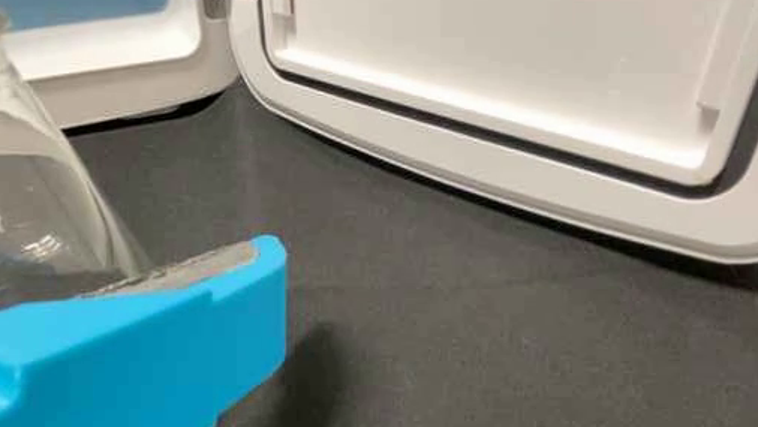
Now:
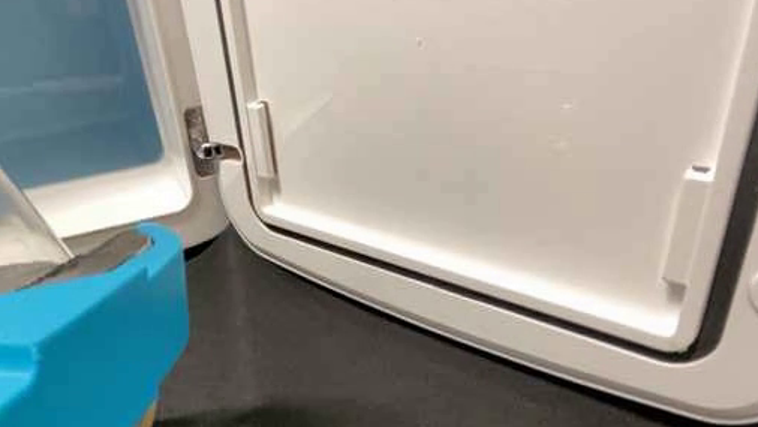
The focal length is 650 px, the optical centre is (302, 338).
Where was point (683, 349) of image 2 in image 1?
[708, 182]
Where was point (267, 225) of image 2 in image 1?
[278, 71]
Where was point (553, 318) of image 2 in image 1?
[573, 159]
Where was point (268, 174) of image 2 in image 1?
[284, 11]
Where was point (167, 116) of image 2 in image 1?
out of view
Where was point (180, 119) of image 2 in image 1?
out of view
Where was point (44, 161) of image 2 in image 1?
[41, 1]
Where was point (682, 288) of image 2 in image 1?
[715, 113]
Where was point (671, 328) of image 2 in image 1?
[698, 159]
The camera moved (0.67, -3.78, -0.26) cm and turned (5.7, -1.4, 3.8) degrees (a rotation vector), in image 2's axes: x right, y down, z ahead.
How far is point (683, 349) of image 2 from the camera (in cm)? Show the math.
Match in image 1: (708, 182)
Lens distortion: small
With the camera's turn undone = (708, 182) rotated by (-5.7, 1.4, -3.8) degrees = (713, 220)
Disparity in y = 220 - 349 = -129 px
Pixels from centre = 220 - 338 = -118 px
Depth = (focal length * move down - pixels from centre * move ahead) / disparity = (650 * (-3.78) - (-118) * (-0.26)) / (-129) = (-2457 - 30.68) / (-129) = -2487.68 / (-129) = 19.3 cm
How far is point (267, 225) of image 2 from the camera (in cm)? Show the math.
Match in image 1: (278, 71)
Lens distortion: small
With the camera's turn undone = (278, 71) rotated by (-5.7, 1.4, -3.8) degrees = (280, 146)
Disparity in y = 146 - 225 = -79 px
Pixels from centre = 146 - 338 = -192 px
Depth = (focal length * move down - pixels from centre * move ahead) / disparity = (650 * (-3.78) - (-192) * (-0.26)) / (-79) = (-2457 - 49.92) / (-79) = -2506.92 / (-79) = 31.7 cm
